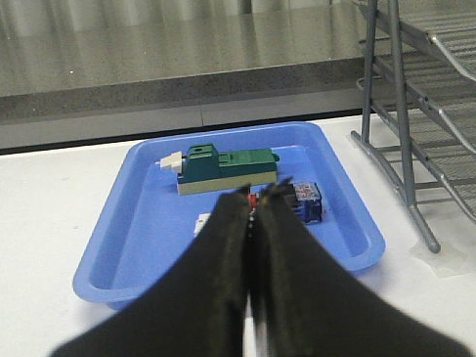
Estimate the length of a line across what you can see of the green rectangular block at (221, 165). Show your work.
Real span ≈ 11.5 cm
Edges: (181, 171), (277, 159)
Span in pixels = √((277 - 181)² + (171 - 159)²) = 97 px
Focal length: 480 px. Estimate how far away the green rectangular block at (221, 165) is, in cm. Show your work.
Depth = focal length · real span / span in pixels = 480 · 11.5 / 97 = 56.9 cm
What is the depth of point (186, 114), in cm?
75.8
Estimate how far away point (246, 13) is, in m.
1.305
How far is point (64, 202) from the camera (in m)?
0.592
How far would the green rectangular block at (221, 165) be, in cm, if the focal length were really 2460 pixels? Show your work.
Depth = focal length · real span / span in pixels = 2460 · 11.5 / 97 = 291.6 cm
